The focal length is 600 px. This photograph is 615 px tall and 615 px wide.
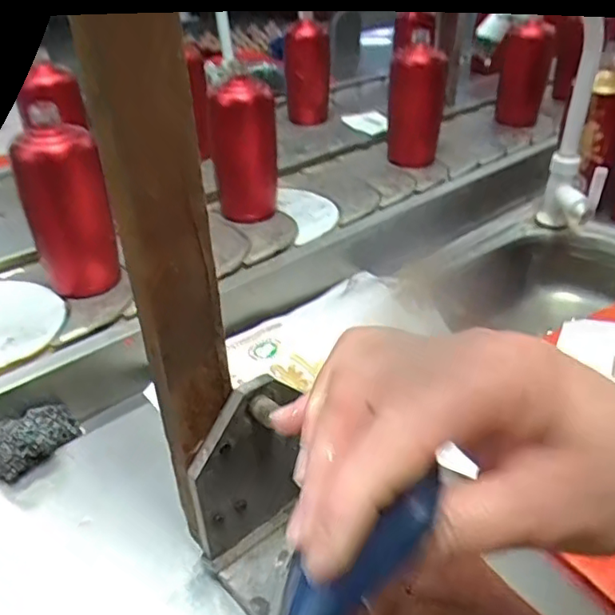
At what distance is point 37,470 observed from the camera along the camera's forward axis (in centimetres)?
47.2

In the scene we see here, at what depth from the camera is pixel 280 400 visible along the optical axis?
1.180 ft

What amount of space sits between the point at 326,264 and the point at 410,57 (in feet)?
1.02

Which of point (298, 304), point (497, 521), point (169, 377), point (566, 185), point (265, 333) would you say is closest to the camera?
point (497, 521)

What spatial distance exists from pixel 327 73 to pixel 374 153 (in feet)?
0.68

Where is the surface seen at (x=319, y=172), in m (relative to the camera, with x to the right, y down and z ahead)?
(0.017, -0.202, 0.889)

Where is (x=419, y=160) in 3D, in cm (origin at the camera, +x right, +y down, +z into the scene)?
(17.5, -22.8, 92.8)

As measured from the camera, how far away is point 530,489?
17.0 centimetres

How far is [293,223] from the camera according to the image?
30.04 inches

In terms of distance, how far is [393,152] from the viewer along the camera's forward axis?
97.1 centimetres

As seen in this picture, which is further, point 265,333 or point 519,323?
point 519,323

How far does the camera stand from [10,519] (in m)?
0.43

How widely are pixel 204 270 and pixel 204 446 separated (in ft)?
0.36

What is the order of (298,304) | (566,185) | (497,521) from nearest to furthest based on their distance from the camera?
(497,521)
(298,304)
(566,185)

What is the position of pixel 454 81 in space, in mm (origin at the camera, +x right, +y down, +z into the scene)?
(271, -415, 1096)

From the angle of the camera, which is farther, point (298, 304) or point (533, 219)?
point (533, 219)

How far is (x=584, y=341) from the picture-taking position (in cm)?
60.3

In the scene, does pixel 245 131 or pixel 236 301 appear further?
pixel 245 131

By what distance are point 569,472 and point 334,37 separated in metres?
1.50

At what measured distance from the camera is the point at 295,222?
76.6 centimetres

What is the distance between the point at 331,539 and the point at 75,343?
47.0cm

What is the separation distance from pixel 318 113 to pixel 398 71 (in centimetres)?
21.3

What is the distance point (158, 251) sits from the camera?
0.921ft
